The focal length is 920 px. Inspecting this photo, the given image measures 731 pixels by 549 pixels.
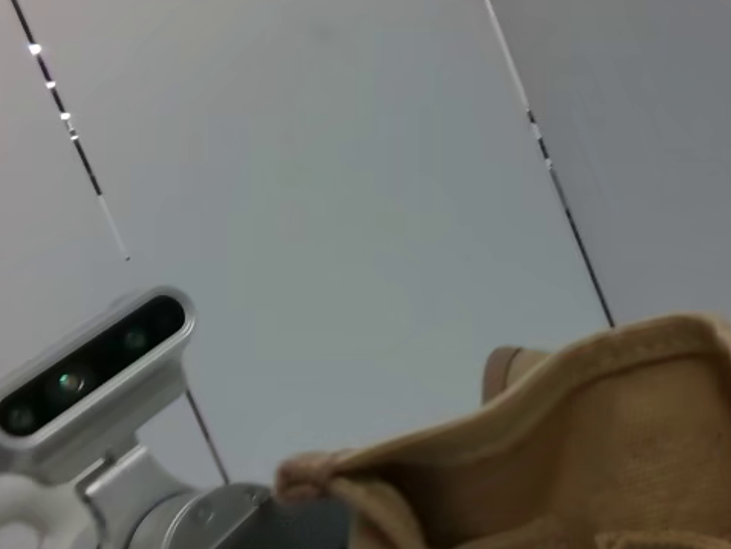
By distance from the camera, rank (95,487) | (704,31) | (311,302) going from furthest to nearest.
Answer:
1. (311,302)
2. (704,31)
3. (95,487)

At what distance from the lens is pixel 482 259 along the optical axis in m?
0.899

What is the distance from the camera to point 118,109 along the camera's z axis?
0.799 m

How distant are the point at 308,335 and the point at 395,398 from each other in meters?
0.105

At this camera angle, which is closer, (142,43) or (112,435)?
(112,435)

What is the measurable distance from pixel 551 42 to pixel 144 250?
1.342 ft

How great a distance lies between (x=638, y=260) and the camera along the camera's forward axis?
2.774 ft

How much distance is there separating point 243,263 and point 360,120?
6.80 inches

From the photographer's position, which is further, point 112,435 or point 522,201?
point 522,201

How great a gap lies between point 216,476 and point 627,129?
1.545ft

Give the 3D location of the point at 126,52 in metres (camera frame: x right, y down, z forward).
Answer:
(-0.204, -0.189, 0.802)

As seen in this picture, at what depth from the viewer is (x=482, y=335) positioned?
0.900 m

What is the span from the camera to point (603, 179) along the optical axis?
849 millimetres

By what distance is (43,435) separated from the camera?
29.1cm

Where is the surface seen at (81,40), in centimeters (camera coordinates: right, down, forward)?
(-23.8, -19.6, 79.1)

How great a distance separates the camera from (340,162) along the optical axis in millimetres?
858

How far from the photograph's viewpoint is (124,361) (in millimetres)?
316

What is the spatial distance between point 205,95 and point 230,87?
0.023 meters

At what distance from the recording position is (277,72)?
84.1 centimetres

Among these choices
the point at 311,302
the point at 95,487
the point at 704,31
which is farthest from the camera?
the point at 311,302

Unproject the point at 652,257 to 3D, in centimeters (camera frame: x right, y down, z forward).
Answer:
(25.8, -1.5, 83.0)

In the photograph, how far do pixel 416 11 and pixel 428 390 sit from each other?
0.360m
